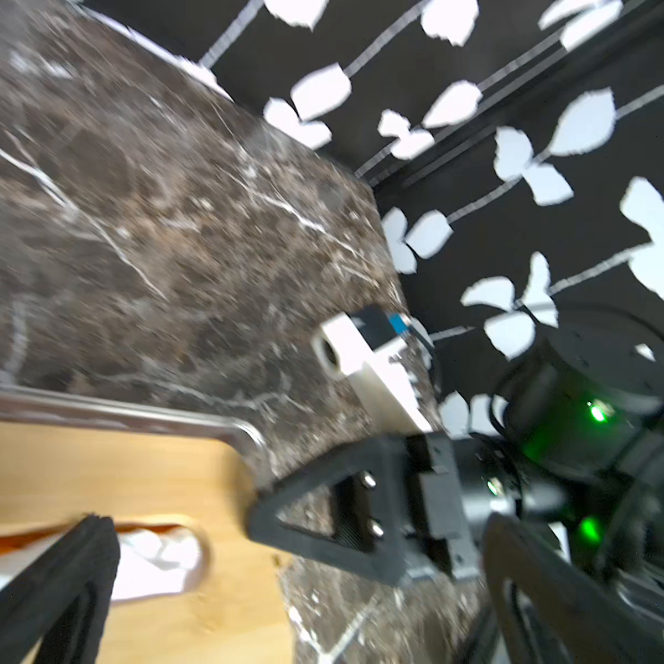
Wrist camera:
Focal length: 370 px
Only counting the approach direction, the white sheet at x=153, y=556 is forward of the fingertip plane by 3.6 centimeters.
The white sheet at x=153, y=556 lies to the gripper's left.
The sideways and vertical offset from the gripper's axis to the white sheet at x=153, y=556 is 6.2 centimeters left and 6.5 centimeters down.
